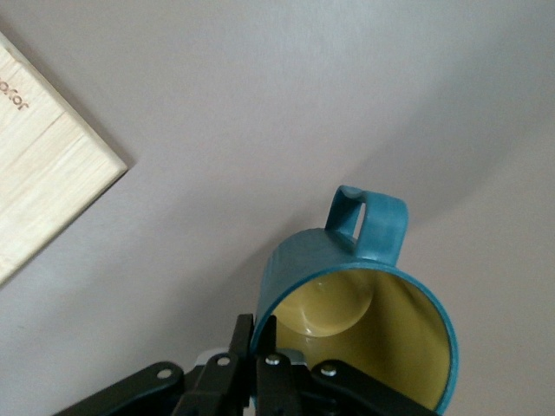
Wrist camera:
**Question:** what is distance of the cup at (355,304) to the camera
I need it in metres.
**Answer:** It's about 0.200 m away.

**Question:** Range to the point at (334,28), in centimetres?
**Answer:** It's about 26.2 cm away.

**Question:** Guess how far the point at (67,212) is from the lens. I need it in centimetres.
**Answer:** The point at (67,212) sits about 28.1 cm away.

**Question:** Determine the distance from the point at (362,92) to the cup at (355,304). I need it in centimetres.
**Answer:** It comes to 17.1 cm.

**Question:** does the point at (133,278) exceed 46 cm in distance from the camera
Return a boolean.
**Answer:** false

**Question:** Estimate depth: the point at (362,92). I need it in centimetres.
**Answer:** It's about 27.4 cm away.

